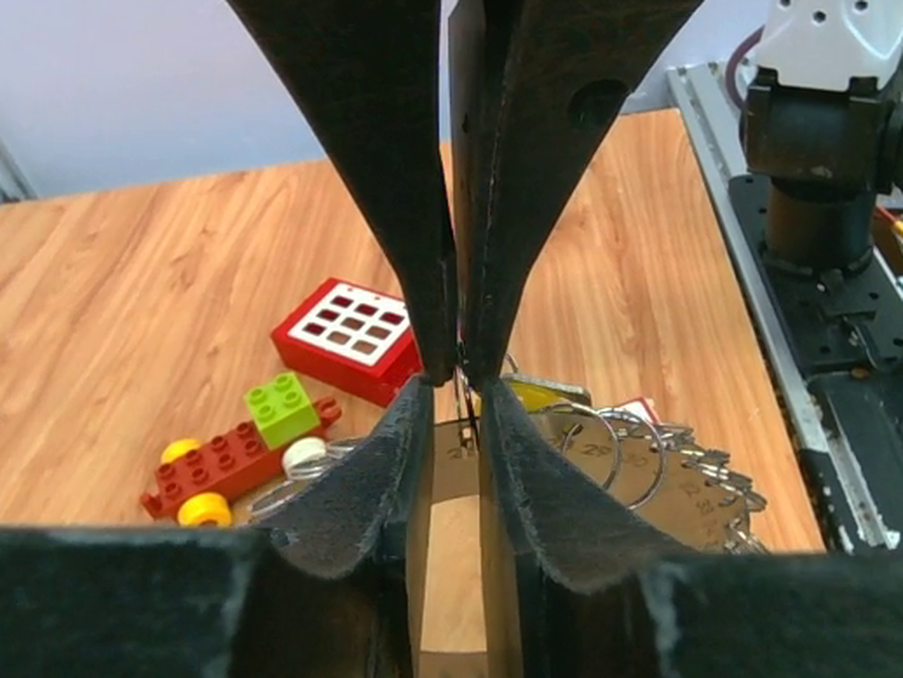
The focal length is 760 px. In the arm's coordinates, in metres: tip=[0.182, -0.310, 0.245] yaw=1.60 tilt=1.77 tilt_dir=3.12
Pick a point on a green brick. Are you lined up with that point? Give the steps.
Green brick: pixel (279, 405)
Where the gripper would land if lowered vertically: (458, 391)
Gap right in the image ~ -0.148 m
Gap up in the image ~ 0.188 m
Image right, in the arm's axes = (cos(yaw), sin(yaw)) = (cos(1.60), sin(1.60)) = (-0.029, 1.000)
Image up, in the arm's axes = (-sin(yaw), cos(yaw)) = (-1.000, -0.029)
Move = gap right * image right + gap up * image up = -0.148 * (-0.029, 1.000) + 0.188 * (-1.000, -0.029) = (-0.184, -0.153) m
Target = tip + move = (0.182, -0.310) + (-0.184, -0.153) = (-0.002, -0.463) m
Length of the move = sqrt((-0.184)**2 + (-0.153)**2) = 0.239 m
Lined up (within 0.02 m)? 0.239 >= 0.02, so no
